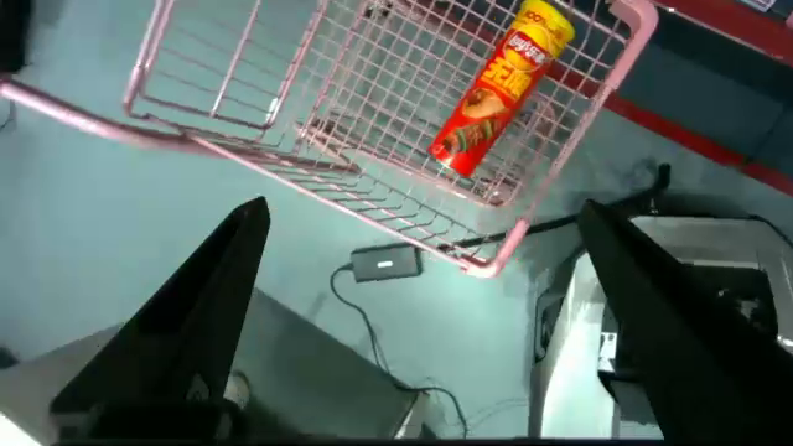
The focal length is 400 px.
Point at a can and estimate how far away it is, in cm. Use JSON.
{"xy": [540, 31], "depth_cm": 43.8}
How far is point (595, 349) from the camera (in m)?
0.899
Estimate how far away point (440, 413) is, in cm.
138.8
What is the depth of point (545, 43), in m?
0.442
